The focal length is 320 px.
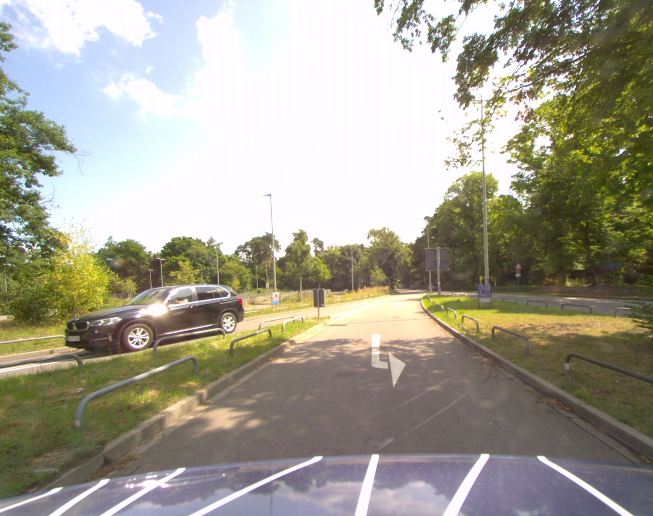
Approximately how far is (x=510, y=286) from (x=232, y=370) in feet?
143

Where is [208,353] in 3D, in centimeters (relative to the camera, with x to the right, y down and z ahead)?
(-249, 211, 740)

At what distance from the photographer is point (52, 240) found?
18994 mm

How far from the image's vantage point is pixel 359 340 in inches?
368

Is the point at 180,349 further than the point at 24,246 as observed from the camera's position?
No

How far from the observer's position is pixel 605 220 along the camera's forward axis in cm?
2506

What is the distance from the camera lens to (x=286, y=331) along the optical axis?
10.4 metres

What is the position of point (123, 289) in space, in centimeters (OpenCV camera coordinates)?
(-3914, 680, 7123)

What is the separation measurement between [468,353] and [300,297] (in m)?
27.7

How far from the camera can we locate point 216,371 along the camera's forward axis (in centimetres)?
586

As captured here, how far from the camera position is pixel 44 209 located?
65.9 feet

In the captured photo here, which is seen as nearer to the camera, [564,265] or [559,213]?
[559,213]

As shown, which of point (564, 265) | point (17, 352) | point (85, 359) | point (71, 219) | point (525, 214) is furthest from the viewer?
point (525, 214)

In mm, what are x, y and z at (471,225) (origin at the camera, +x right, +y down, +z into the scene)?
(27487, -6019, 57996)

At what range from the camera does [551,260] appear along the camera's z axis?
33.9m

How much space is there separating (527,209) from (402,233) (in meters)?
33.4

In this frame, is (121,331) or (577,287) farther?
(577,287)

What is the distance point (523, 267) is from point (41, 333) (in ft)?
167

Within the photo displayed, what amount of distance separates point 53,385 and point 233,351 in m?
2.88

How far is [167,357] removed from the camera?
728cm

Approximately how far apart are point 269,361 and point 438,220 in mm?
63425

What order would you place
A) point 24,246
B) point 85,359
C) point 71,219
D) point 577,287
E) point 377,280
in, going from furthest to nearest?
point 377,280 → point 577,287 → point 24,246 → point 71,219 → point 85,359

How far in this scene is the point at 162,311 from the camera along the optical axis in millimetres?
9756
